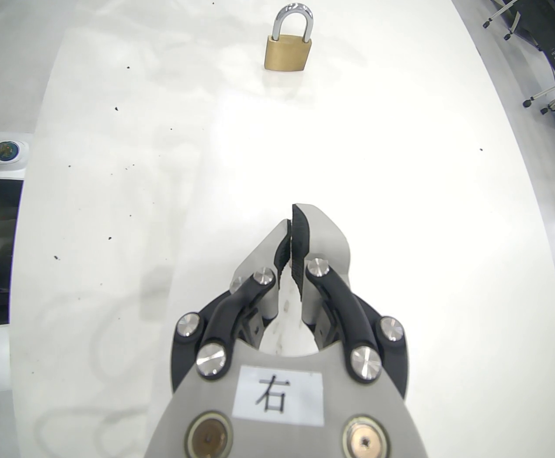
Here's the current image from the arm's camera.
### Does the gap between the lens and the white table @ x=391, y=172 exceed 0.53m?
No.

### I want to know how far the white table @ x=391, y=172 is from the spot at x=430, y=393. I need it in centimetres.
distance from the white table @ x=391, y=172 to the spot at x=430, y=393 is roughly 20.8cm

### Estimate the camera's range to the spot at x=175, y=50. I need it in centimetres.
The z-distance from the camera to the spot at x=175, y=50 is 19.7cm.

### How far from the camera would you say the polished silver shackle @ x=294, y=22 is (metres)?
The polished silver shackle @ x=294, y=22 lies at roughly 0.230m from the camera.

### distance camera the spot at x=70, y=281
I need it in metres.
The spot at x=70, y=281 has a depth from the camera of 0.146m.

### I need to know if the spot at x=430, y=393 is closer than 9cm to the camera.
No.

